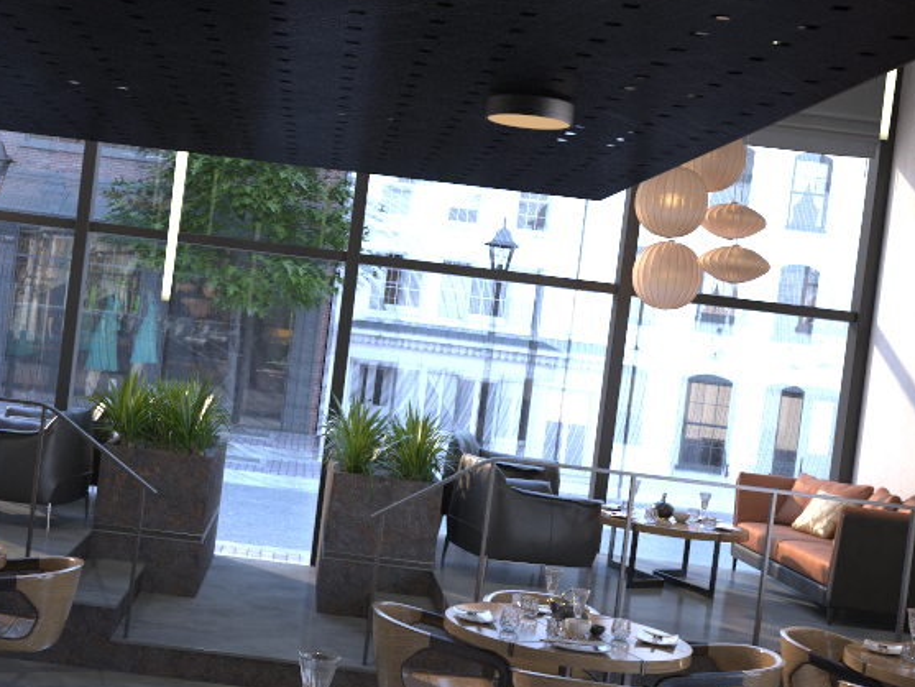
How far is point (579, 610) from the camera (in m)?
6.228
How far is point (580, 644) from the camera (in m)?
6.112
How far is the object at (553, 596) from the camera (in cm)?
677.7
